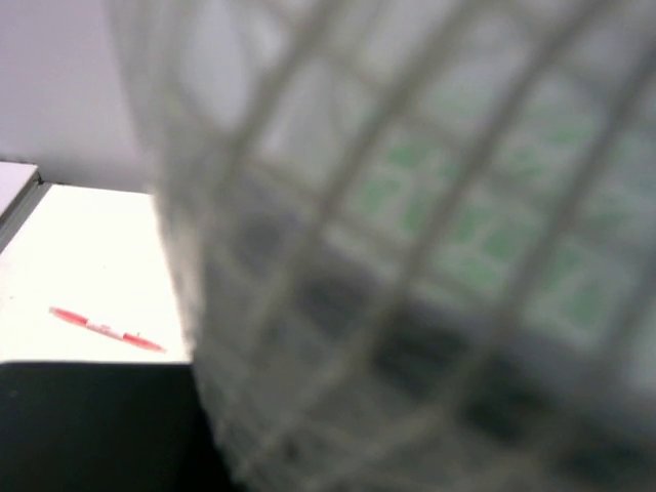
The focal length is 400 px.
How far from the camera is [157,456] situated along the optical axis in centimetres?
3.3

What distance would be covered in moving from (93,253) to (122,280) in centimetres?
6.7

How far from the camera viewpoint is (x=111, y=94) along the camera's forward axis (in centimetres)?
56.4

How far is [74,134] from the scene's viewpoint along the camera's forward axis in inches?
23.93

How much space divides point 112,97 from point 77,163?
0.477ft

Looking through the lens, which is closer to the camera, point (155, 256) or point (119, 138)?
point (155, 256)

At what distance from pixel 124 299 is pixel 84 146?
281mm

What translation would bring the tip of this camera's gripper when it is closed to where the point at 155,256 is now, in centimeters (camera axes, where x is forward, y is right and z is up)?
(41.1, -23.6, 1.0)

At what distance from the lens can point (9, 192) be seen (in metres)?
0.595

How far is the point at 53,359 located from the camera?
1.452 feet

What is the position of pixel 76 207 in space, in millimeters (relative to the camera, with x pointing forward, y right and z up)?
(603, -382, 67)

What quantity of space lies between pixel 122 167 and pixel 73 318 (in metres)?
0.281

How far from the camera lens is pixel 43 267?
523 mm

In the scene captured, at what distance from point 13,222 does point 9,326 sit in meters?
0.184

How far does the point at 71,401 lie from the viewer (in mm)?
32

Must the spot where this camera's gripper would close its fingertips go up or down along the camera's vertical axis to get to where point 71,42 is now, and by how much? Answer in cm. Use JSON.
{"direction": "up", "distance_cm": 28.8}

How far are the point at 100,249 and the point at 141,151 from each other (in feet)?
0.576

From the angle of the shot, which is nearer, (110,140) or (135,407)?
(135,407)

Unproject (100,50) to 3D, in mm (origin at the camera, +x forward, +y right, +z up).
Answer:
(522, -299, 265)

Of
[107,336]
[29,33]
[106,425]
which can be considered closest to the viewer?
[106,425]

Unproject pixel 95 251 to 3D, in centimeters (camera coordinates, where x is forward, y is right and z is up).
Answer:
(55.3, -32.3, 0.0)

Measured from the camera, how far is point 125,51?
1.717 feet

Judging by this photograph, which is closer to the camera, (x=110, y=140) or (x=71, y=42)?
(x=71, y=42)

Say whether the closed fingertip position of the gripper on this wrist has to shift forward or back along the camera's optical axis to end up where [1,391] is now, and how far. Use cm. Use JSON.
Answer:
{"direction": "back", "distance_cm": 11.6}

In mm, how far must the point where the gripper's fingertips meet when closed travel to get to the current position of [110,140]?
604

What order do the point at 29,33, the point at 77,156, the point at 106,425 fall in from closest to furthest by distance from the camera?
the point at 106,425
the point at 29,33
the point at 77,156

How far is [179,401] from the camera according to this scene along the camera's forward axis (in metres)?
0.037
